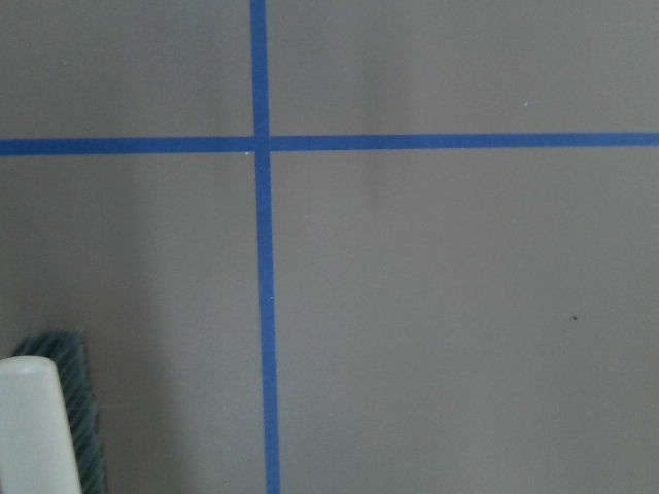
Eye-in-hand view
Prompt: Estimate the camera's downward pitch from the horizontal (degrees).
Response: 79

